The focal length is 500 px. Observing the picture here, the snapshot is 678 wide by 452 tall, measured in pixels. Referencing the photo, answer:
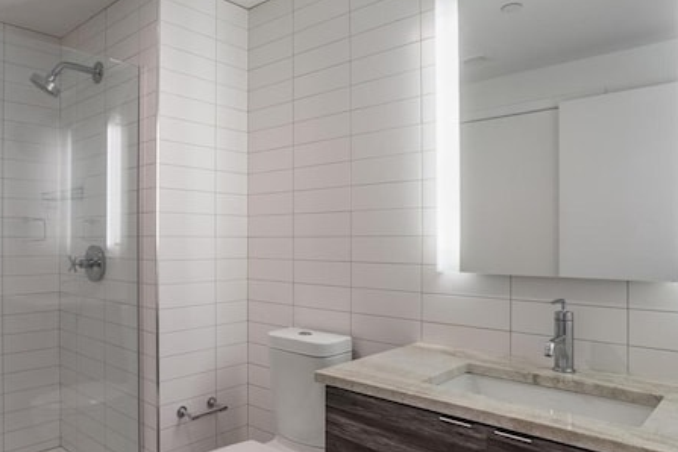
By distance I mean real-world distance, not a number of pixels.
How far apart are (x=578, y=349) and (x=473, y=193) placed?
609 millimetres

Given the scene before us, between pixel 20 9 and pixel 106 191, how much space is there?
113 cm

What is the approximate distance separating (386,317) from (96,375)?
1.36 meters

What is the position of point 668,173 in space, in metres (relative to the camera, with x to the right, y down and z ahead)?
(0.90, -0.14, 1.49)

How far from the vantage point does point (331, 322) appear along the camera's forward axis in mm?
2183

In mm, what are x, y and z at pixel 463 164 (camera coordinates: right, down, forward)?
(439, -216, 1858)

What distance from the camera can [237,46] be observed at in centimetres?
257

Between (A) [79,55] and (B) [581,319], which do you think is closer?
(B) [581,319]

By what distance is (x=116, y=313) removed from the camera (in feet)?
7.26

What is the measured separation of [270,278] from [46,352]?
1076 millimetres

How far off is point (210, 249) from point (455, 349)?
1221 mm

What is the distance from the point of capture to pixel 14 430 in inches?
77.0

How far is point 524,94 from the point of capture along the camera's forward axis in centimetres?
174

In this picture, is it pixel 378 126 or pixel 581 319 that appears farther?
pixel 378 126

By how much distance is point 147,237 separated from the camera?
2203 mm

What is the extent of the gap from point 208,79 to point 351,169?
861mm

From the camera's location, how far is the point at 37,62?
2.08 metres

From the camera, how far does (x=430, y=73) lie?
1950 mm

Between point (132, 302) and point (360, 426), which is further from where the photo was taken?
point (132, 302)

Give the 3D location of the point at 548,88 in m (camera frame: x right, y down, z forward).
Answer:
(0.66, -0.43, 1.70)

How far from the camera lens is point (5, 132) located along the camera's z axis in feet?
6.55
